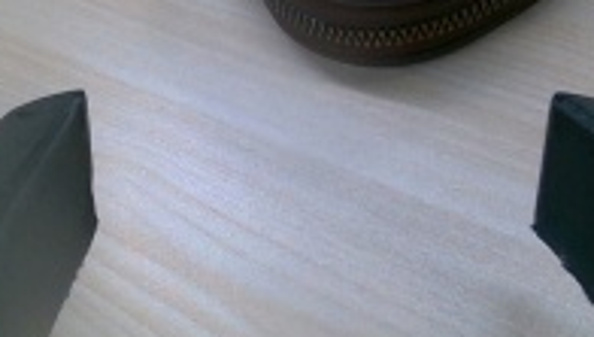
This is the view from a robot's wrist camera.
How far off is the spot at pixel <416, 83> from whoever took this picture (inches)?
About 6.5 in.

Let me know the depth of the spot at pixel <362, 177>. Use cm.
About 15.8 cm.

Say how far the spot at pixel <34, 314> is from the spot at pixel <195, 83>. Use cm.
About 10.9 cm.

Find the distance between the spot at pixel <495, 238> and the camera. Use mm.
About 146 mm.

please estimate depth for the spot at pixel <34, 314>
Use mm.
About 78 mm.

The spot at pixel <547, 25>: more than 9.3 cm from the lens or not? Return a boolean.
True

